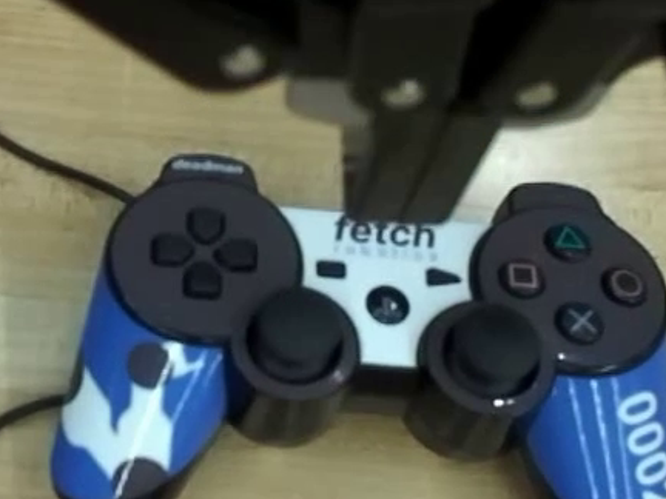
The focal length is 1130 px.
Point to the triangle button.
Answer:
(568, 239)

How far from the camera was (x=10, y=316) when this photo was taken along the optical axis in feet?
0.83

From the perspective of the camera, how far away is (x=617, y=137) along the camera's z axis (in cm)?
29.0

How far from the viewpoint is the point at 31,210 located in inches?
10.30

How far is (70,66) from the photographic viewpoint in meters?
0.27

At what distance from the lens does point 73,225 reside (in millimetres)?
262

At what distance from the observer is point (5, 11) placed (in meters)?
0.28
